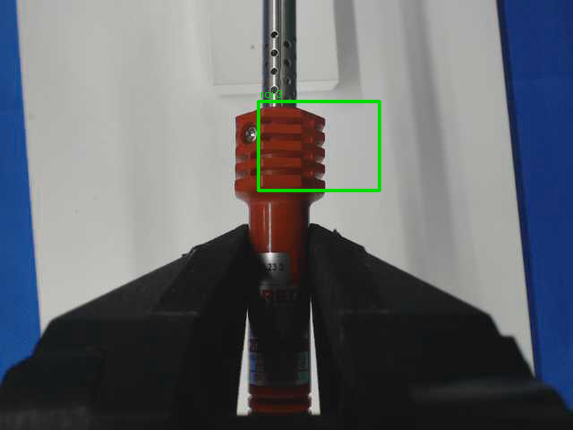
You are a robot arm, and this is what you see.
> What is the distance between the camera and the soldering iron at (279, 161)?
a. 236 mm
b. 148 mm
b.
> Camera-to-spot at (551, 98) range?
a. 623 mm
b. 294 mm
b.
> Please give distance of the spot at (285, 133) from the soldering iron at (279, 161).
8 mm
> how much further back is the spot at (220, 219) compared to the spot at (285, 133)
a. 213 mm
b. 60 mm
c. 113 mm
c.
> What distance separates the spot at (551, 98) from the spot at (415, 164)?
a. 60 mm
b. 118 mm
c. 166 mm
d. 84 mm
d.
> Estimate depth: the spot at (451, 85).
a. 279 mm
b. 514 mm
a.
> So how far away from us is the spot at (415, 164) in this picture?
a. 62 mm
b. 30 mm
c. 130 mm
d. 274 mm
d.
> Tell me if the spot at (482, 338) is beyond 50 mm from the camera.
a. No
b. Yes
b.
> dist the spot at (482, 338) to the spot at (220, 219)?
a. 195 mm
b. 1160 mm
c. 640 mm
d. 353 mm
a.
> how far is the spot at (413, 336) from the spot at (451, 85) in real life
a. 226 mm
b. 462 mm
a.
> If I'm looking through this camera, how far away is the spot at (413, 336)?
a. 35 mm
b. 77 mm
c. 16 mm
b.
